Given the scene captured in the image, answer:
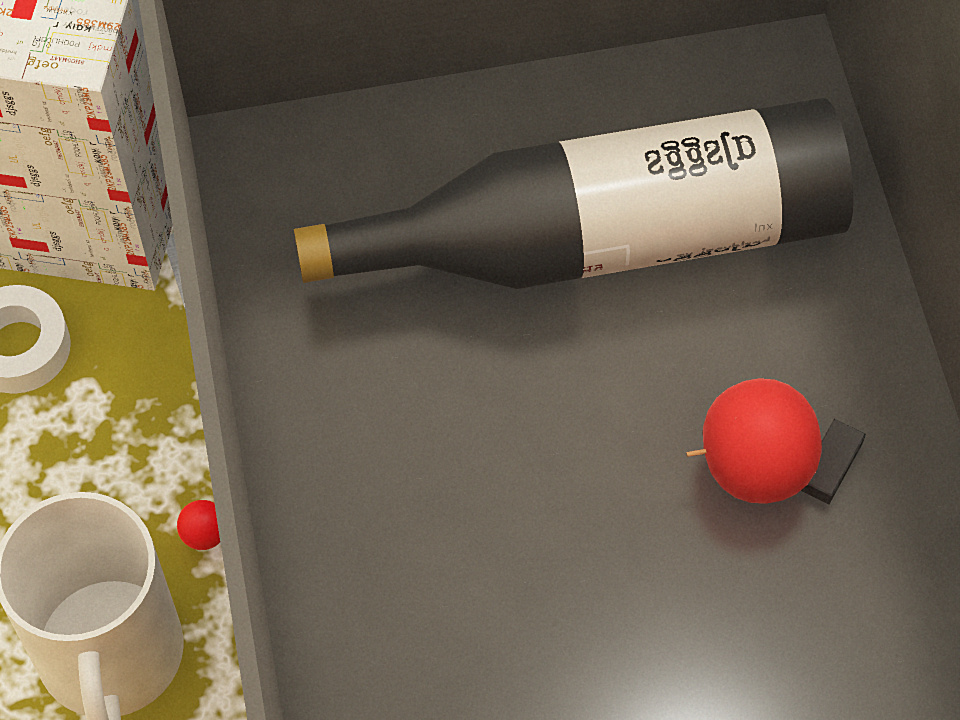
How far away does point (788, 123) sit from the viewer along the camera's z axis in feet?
3.970

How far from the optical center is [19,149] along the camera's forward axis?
114.2 cm

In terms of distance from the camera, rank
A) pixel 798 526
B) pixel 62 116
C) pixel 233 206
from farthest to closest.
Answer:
1. pixel 233 206
2. pixel 798 526
3. pixel 62 116

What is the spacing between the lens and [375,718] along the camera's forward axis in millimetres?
1131

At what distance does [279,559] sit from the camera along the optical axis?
1.173 meters

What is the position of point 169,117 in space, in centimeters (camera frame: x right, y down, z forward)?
(-14.5, -11.4, 104.4)

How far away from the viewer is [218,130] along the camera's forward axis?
1.300 metres

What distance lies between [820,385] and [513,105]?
9.82 inches

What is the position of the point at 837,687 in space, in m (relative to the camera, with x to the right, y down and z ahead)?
(0.182, 0.167, 1.137)

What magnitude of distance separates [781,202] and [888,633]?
0.237 meters

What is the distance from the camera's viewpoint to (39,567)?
111.4cm

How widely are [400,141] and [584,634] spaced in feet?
1.054

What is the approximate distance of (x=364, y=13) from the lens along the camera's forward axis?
125.1 centimetres

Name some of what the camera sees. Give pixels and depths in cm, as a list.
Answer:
- bottle (612, 202): 119.2 cm

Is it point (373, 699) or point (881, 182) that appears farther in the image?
point (881, 182)

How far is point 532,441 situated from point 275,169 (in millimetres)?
228

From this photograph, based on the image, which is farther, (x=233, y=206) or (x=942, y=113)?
(x=233, y=206)

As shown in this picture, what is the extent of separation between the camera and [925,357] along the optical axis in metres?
1.227
